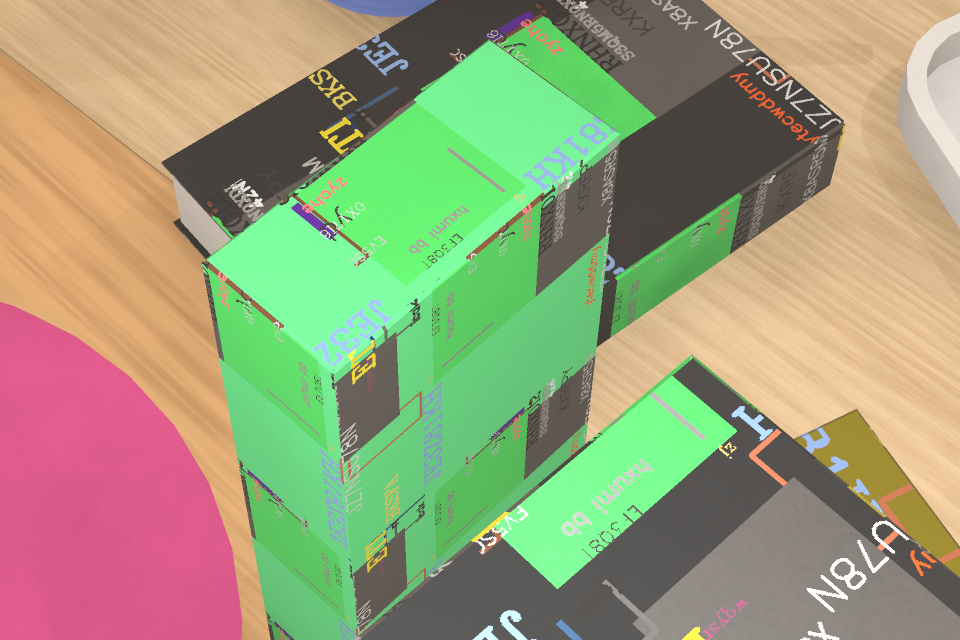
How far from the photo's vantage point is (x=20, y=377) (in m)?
0.564

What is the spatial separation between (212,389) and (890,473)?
0.255 meters

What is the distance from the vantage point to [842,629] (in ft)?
0.737

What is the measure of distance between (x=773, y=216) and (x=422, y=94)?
23.0 centimetres

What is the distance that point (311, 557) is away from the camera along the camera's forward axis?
0.457m

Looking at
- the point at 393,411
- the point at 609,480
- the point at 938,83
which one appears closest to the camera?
the point at 609,480

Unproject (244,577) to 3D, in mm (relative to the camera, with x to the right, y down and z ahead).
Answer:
(-67, 73, 548)

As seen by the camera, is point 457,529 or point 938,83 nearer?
point 457,529

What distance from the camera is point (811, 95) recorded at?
60.7 cm

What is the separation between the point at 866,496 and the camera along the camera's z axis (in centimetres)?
38.4

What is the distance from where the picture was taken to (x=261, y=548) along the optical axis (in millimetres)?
483

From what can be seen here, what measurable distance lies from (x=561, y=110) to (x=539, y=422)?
3.80 inches

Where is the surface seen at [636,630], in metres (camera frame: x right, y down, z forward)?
(0.018, 0.036, 0.224)

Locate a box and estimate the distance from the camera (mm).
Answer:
(413, 338), 389 mm

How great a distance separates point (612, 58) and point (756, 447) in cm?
38.9

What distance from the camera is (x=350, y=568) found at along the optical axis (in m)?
0.440

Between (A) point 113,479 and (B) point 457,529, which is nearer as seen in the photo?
(B) point 457,529

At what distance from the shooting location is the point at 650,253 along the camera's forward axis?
0.573 meters
